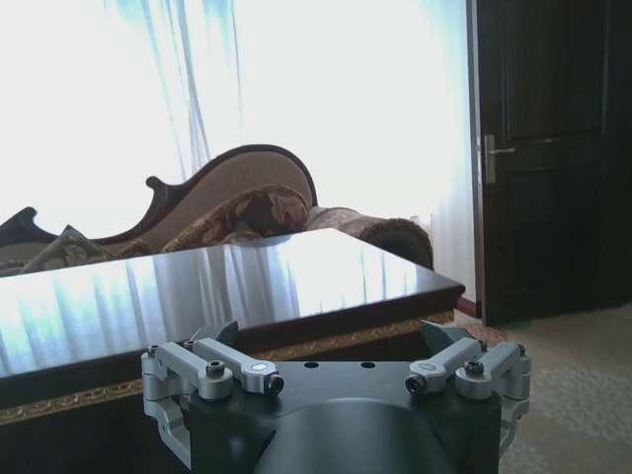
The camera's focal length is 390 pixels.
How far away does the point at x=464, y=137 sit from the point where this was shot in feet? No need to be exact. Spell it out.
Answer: Seven feet
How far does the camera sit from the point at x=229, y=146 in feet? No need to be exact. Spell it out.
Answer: Eight feet
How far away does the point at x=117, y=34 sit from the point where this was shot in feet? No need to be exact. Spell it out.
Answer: Seven feet
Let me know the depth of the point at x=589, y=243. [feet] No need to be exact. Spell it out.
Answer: Seven feet
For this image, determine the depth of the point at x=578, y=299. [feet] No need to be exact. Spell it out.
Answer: Seven feet
